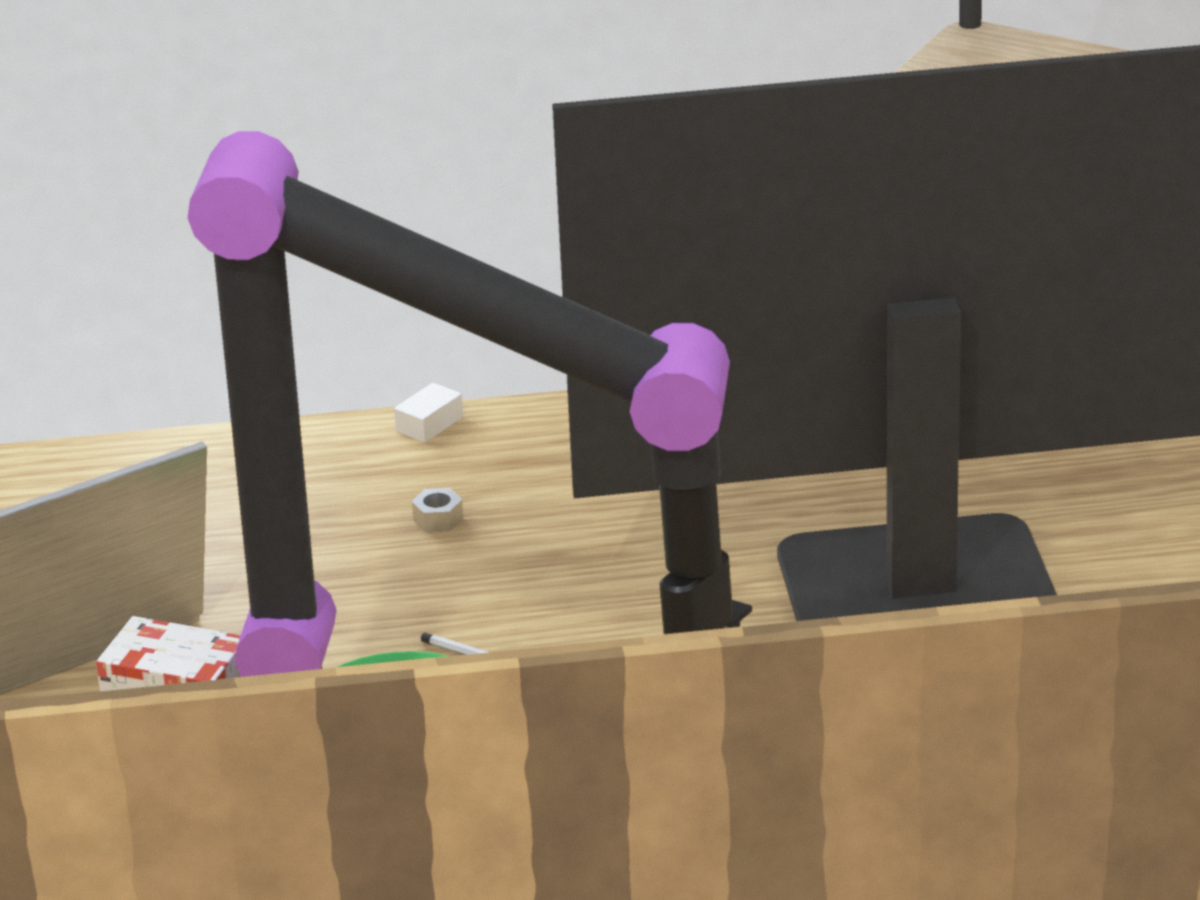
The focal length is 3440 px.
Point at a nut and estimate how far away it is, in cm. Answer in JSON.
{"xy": [437, 509], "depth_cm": 301.4}
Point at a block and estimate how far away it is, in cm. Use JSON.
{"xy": [428, 412], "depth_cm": 314.3}
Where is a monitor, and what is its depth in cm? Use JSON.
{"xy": [899, 290], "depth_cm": 276.2}
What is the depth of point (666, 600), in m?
2.479
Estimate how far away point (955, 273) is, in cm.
276.0
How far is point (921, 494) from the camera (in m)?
2.836
